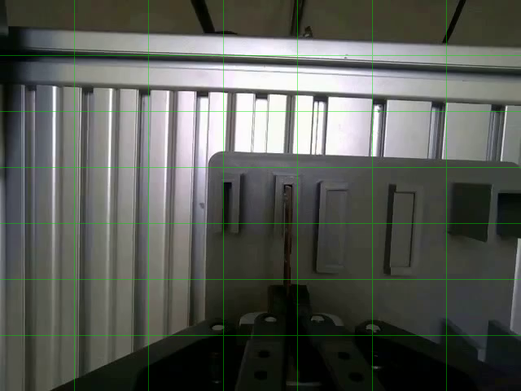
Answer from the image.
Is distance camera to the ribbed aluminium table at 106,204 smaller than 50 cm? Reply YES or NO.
YES

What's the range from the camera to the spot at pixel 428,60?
21.2 cm

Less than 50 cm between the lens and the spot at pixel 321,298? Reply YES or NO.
YES

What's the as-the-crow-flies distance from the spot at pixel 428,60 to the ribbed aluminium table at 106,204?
24.0 cm

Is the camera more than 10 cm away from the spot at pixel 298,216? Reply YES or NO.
YES

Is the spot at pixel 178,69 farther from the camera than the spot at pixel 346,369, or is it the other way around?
the spot at pixel 178,69

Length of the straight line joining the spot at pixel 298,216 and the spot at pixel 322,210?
1.6 cm

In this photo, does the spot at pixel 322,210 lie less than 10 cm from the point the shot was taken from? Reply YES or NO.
NO

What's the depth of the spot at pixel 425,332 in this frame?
21.7 cm

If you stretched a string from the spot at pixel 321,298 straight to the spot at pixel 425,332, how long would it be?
7.5 cm

